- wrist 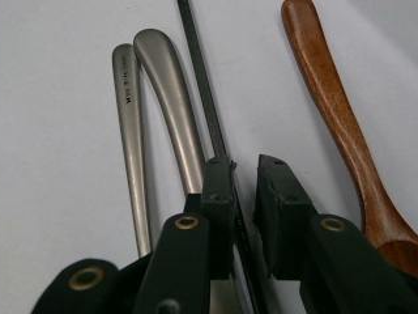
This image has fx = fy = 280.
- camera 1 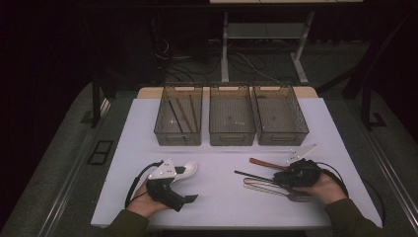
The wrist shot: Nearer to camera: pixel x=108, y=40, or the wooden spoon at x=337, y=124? The wooden spoon at x=337, y=124 is closer.
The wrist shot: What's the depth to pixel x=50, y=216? It's 121 millimeters away.
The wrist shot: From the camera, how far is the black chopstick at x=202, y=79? 135 millimeters.
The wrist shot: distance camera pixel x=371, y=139 Maybe 116 millimeters.
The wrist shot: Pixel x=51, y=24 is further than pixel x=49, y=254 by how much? Pixel x=51, y=24 is farther by 48 millimeters.
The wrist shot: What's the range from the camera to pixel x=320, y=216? Its depth is about 69 millimeters.
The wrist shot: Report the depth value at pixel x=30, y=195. It's 126 millimeters away.
